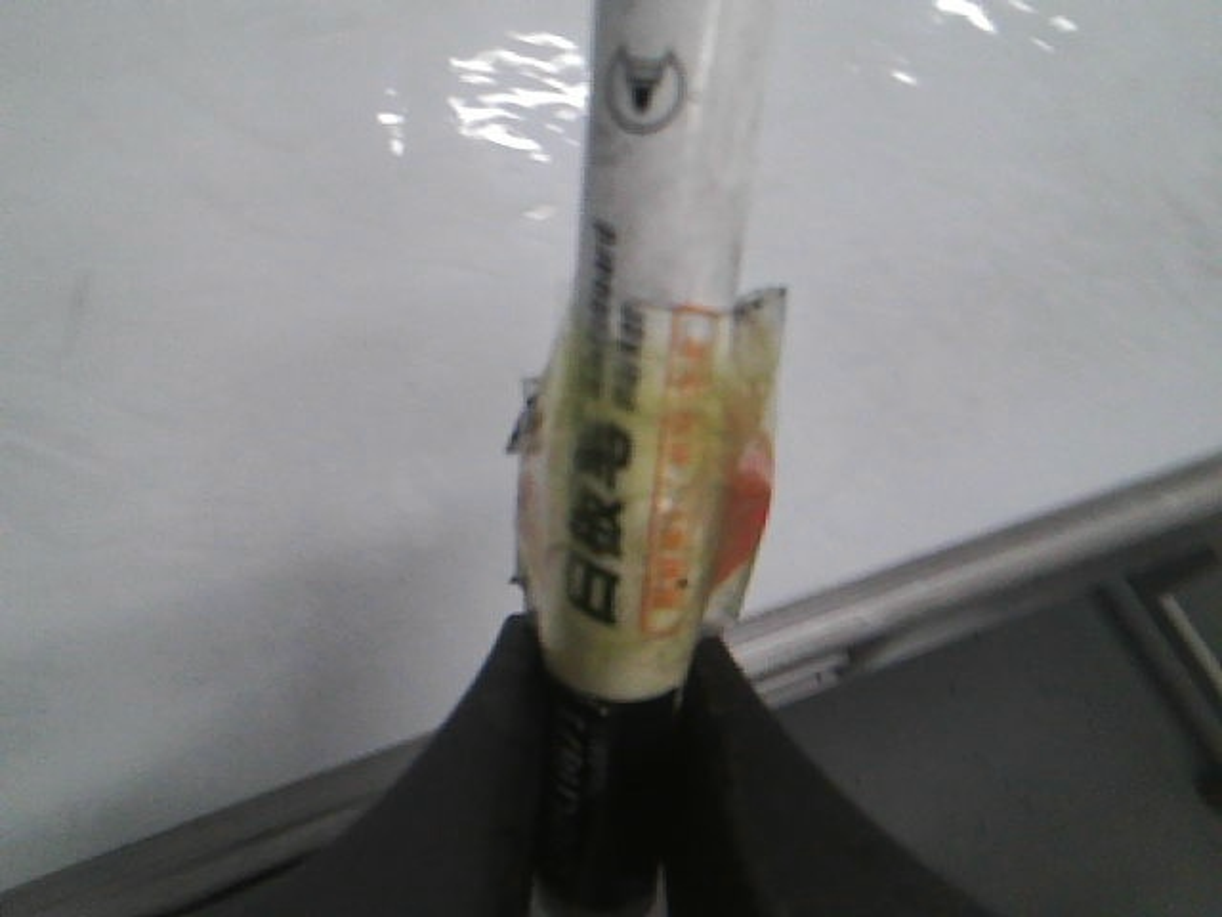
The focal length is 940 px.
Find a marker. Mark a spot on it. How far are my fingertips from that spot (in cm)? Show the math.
Where the fingertips would meet: pixel (609, 688), depth: about 11.6 cm
Marker: pixel (642, 438), depth: about 8.8 cm
Ahead = object depth - fingertip depth = 8.8 - 11.6 = -2.8 cm
Right of the fingertips: about 0.3 cm
Down from the fingertips: about -3.1 cm
Total distance = sqrt(ahead^2 + right^2 + down^2) = sqrt((-2.8)^2 + 0.3^2 + (-3.1)^2) = 4.2 cm
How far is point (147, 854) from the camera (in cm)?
22.0
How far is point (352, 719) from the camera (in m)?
0.224
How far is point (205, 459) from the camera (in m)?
0.191
